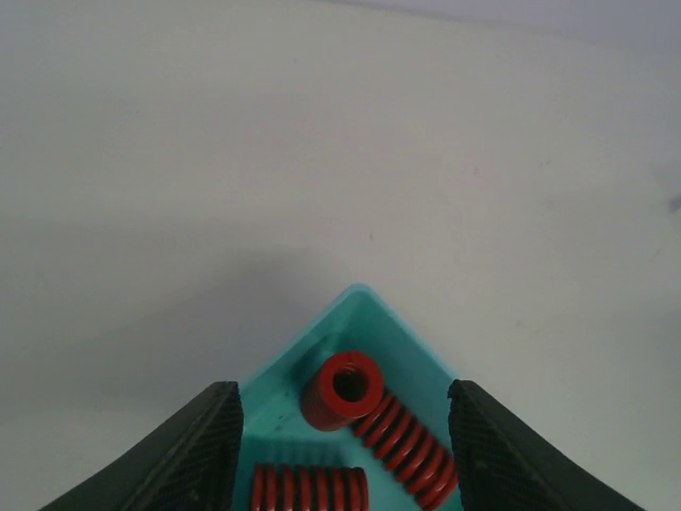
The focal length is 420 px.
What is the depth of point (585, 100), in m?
0.430
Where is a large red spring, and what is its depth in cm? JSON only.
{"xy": [289, 489], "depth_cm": 17.9}
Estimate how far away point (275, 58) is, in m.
0.347
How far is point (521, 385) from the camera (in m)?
0.262
